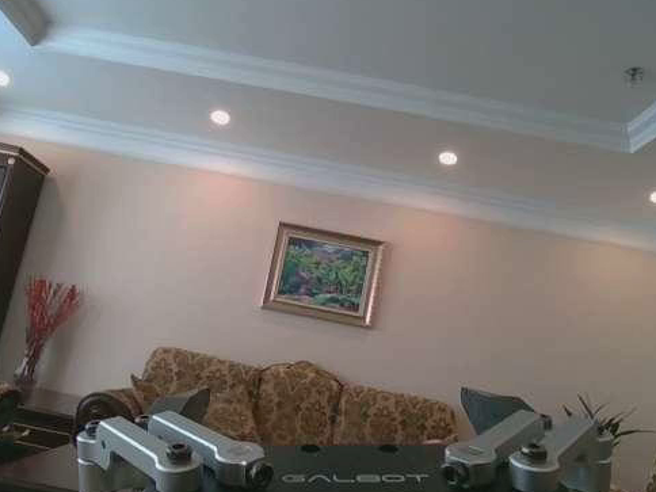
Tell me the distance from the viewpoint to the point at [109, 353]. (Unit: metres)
about 3.626 metres
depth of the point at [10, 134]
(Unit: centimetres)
about 397.0 centimetres
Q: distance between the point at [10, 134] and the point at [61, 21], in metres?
about 1.404 metres
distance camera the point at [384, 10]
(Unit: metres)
about 2.458 metres
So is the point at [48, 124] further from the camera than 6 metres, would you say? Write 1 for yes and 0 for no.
0
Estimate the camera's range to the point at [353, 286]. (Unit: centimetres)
about 380.9 centimetres
